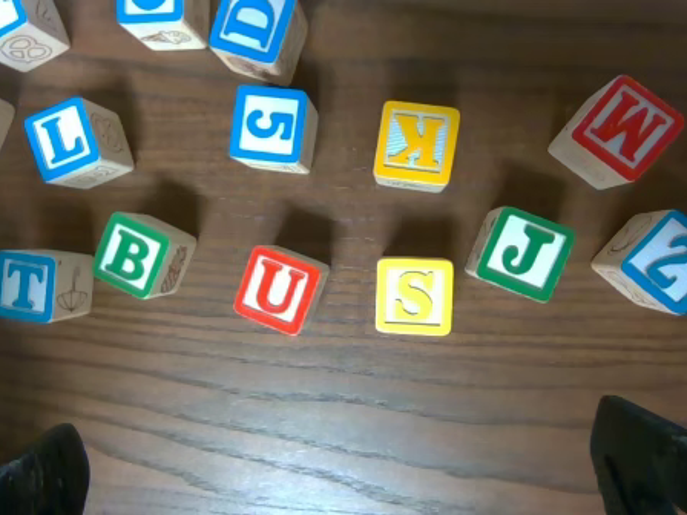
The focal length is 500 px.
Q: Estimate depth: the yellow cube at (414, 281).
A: about 19.8 centimetres
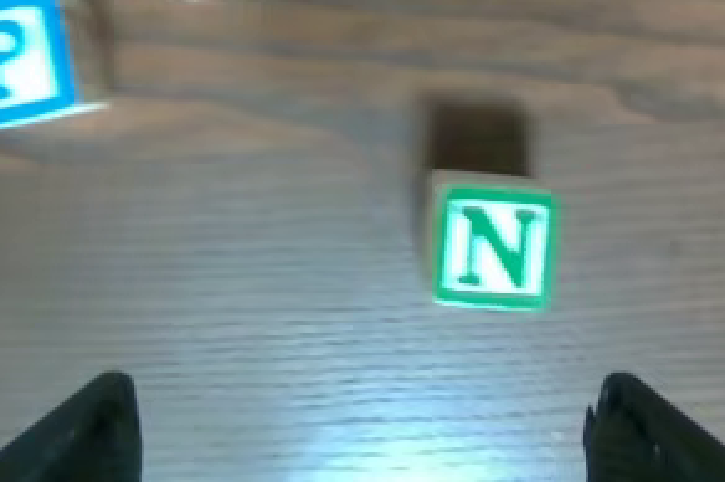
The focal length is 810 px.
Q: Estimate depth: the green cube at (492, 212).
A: about 19.7 centimetres
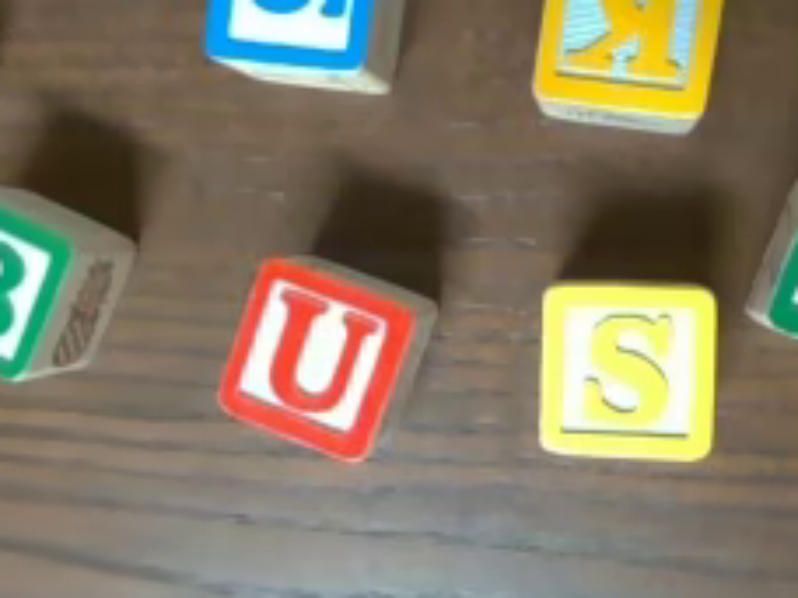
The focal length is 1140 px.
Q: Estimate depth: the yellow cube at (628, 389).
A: about 19.9 centimetres
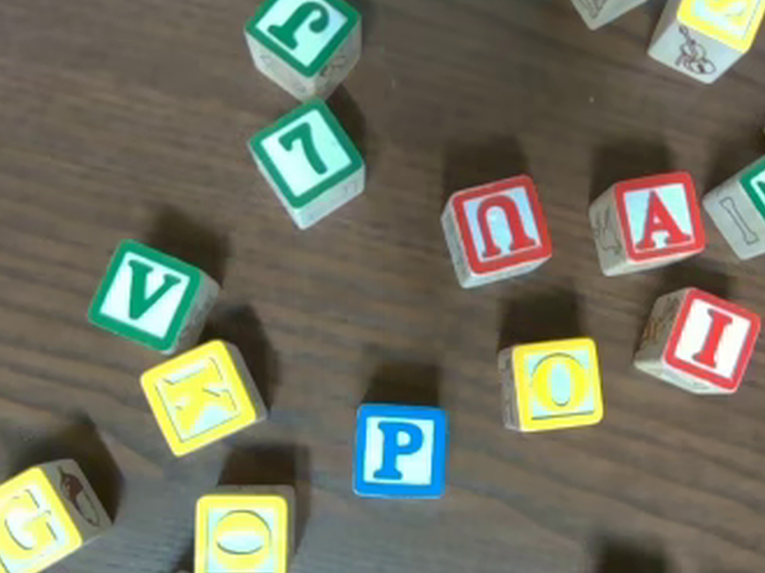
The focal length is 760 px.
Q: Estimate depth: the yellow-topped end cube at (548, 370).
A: about 25.9 centimetres
